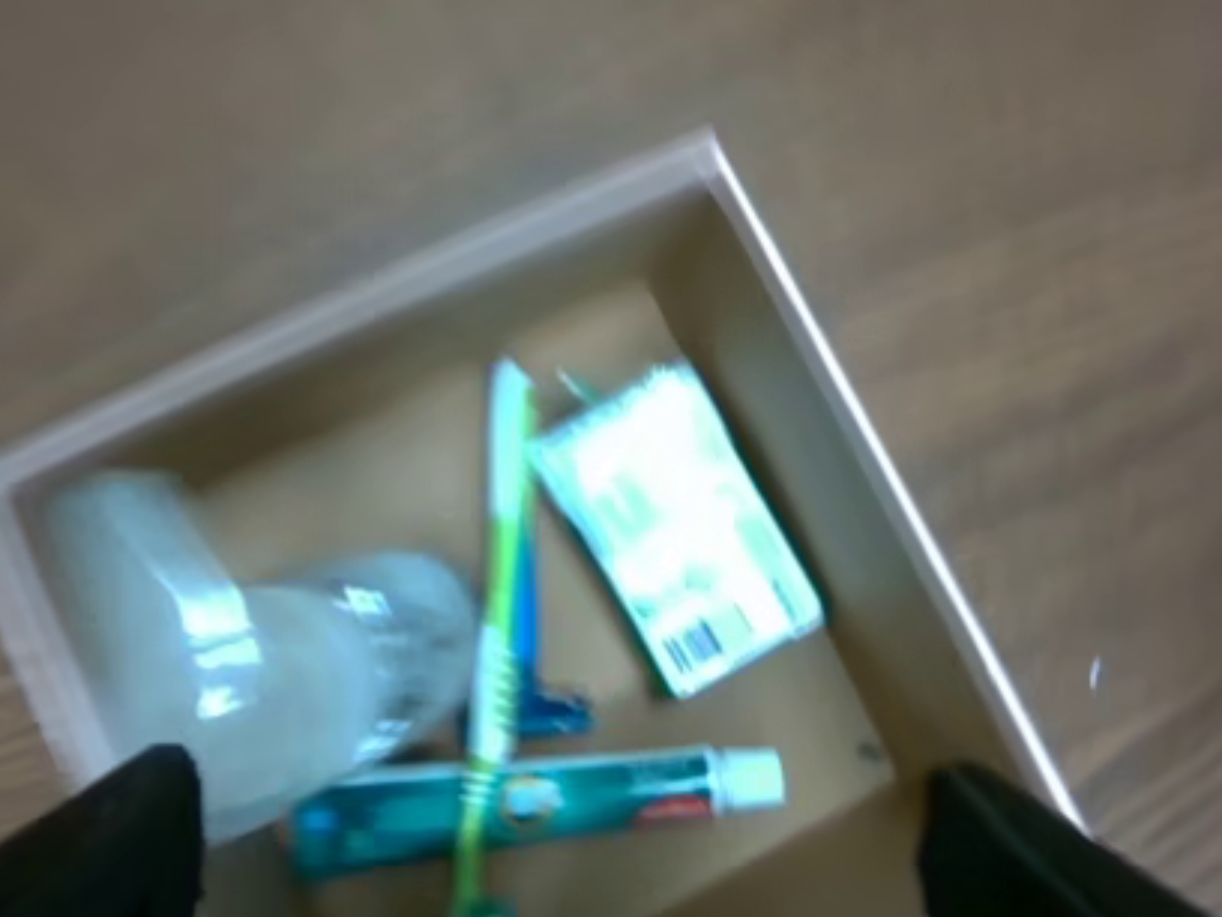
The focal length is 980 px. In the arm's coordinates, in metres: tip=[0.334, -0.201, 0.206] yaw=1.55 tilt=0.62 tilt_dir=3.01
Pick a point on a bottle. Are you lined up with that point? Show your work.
Bottle: pixel (298, 672)
Going straight down, the gripper lands at: (513, 668)
Offset right in the image ~ -0.040 m
Offset up in the image ~ 0.007 m
Image right, in the arm's axes = (cos(yaw), sin(yaw)) = (cos(1.55), sin(1.55)) = (0.021, 1.000)
Image up, in the arm's axes = (-sin(yaw), cos(yaw)) = (-1.000, 0.021)
Move = offset right * image right + offset up * image up = -0.040 * (0.021, 1.000) + 0.007 * (-1.000, 0.021) = (-0.008, -0.040) m
New position = tip + move = (0.334, -0.201) + (-0.008, -0.040) = (0.326, -0.241) m
Length of the move = sqrt((-0.008)**2 + (-0.040)**2) = 0.041 m
Lined up (within 0.02 m)? 0.041 >= 0.02, so no
